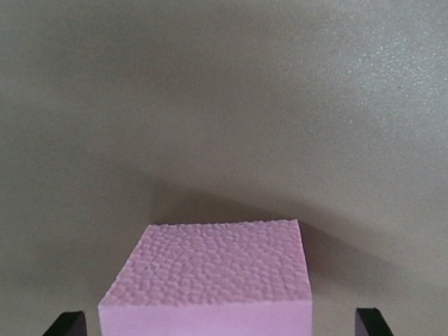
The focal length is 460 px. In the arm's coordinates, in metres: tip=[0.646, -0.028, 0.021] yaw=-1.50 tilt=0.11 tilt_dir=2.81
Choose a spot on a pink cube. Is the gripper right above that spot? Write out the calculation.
Pink cube: pixel (209, 328)
Going straight down, the gripper lands at: (221, 318)
Offset right in the image ≈ 0.002 m
Offset up in the image ≈ 0.025 m (measured in the arm's xy plane; from this camera angle, the point appears below the landing spot)
Image right, in the arm's axes = (cos(yaw), sin(yaw)) = (cos(-1.50), sin(-1.50)) = (0.071, -0.997)
Image up, in the arm's axes = (-sin(yaw), cos(yaw)) = (0.997, 0.071)
Move = offset right * image right + offset up * image up = 0.002 * (0.071, -0.997) + 0.025 * (0.997, 0.071) = (0.025, 0.000) m
New position = tip + move = (0.646, -0.028) + (0.025, 0.000) = (0.671, -0.028) m
Length of the move = sqrt(0.025^2 + 0.000^2) = 0.025 m
Lined up (within 0.02 m)? 0.025 >= 0.02, so no
